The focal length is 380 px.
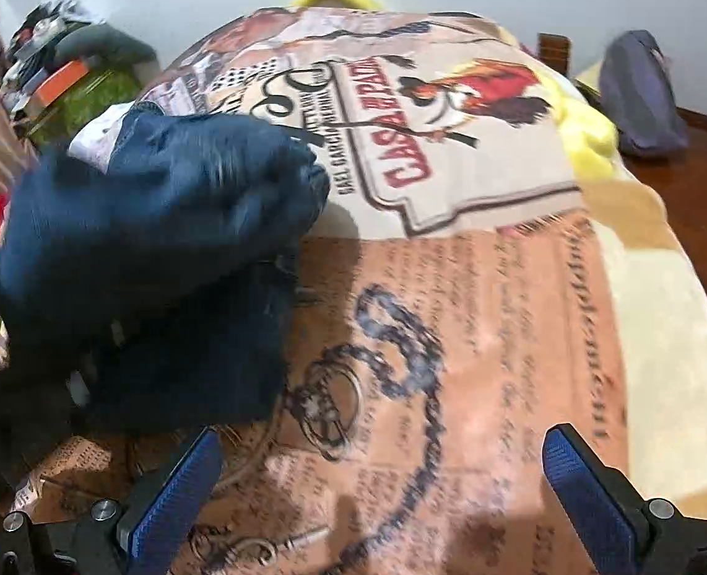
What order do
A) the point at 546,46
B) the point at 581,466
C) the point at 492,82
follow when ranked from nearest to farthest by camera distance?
the point at 581,466 → the point at 492,82 → the point at 546,46

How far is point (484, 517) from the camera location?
152 mm

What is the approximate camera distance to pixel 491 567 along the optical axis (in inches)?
5.33

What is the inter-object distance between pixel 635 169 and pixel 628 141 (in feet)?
0.319

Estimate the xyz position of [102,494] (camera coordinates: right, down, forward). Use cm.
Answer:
(-16.4, 12.6, 17.6)

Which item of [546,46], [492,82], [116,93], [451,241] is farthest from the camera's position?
[116,93]

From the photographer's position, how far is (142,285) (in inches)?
5.37

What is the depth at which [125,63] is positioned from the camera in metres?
1.324

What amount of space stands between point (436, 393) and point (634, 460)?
0.395 ft

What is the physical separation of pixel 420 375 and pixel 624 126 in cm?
127.0

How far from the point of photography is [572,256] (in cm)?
22.2

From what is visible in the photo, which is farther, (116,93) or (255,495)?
(116,93)

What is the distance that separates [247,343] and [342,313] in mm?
75

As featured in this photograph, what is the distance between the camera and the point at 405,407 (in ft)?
0.666

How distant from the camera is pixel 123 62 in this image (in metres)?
1.301

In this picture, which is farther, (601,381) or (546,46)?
(546,46)

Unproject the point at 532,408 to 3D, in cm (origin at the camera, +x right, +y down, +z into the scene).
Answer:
(9.3, 6.2, 17.5)

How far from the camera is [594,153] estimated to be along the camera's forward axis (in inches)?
11.65

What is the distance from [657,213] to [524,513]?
253 millimetres

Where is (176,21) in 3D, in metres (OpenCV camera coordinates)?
(-0.783, -1.157, 1.219)

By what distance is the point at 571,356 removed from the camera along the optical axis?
18.5 cm

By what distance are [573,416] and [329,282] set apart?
0.177 metres

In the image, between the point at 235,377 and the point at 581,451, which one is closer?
the point at 581,451
